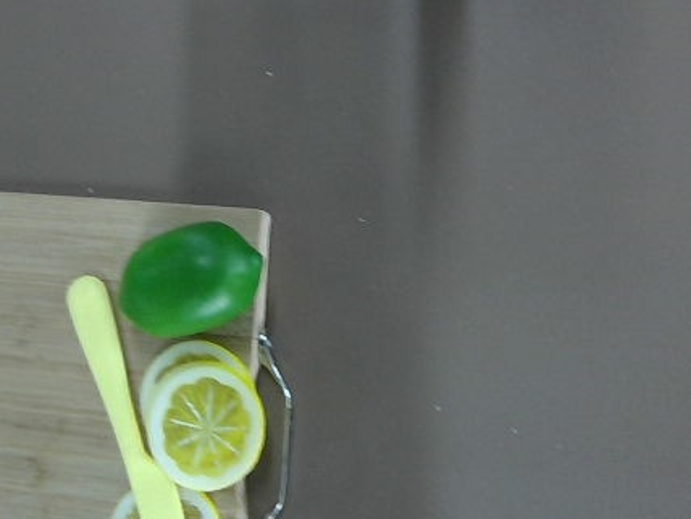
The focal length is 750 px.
depth reading for pixel (312, 13): 39.1 centimetres
pixel (244, 165) camera depth: 39.7 centimetres
measured distance pixel (312, 13) to pixel (585, 71): 14.5 centimetres
depth of pixel (110, 427): 39.1 centimetres
real distance pixel (346, 272) to pixel (110, 427): 14.5 centimetres
pixel (346, 272) depth estimate: 39.0 centimetres
